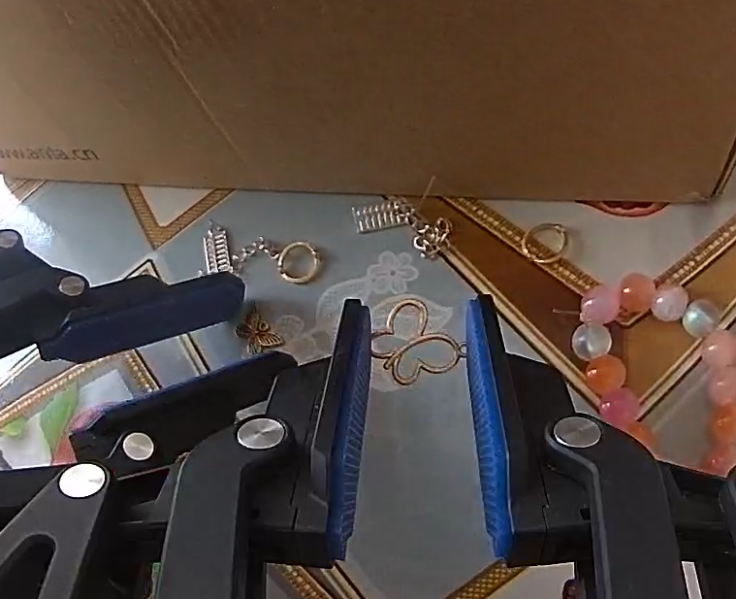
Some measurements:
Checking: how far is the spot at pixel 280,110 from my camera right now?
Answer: 126 millimeters.
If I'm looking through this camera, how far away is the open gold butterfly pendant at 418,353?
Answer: 138 millimeters.
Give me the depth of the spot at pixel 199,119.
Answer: 137 millimeters.
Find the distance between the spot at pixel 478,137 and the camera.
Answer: 123 millimeters.
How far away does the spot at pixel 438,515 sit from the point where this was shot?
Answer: 122 millimeters.
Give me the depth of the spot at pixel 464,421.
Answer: 129 millimeters.
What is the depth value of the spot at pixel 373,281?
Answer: 149 millimeters.
